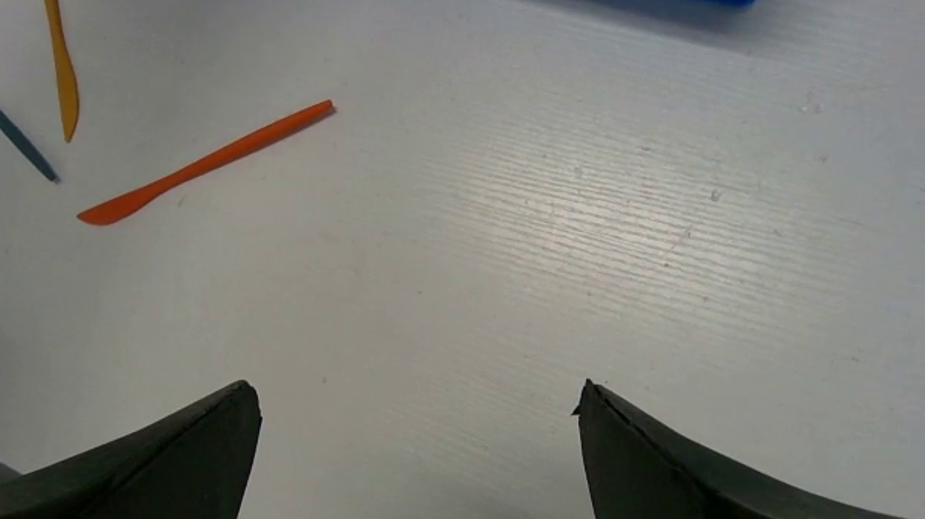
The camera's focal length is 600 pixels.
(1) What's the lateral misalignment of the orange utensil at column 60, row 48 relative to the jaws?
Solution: 248 mm left
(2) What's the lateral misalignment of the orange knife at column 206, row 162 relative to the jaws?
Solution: 136 mm left
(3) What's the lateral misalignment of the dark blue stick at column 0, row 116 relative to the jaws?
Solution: 297 mm left
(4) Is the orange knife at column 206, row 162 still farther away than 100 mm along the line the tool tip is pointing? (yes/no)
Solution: yes
